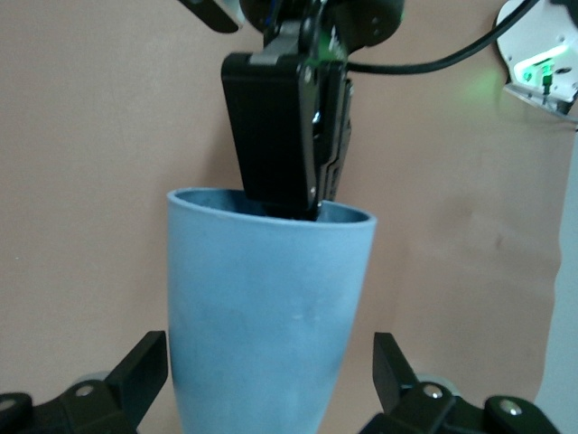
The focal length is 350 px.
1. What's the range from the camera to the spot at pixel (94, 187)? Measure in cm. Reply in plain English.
The estimated depth of the spot at pixel (94, 187) from the camera is 39.6 centimetres.
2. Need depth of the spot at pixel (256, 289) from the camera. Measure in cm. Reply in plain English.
Measured from the camera, the spot at pixel (256, 289) is 11.5 centimetres away.
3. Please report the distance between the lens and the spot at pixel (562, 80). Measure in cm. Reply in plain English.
As far as I can tell, the spot at pixel (562, 80) is 62.7 centimetres from the camera.
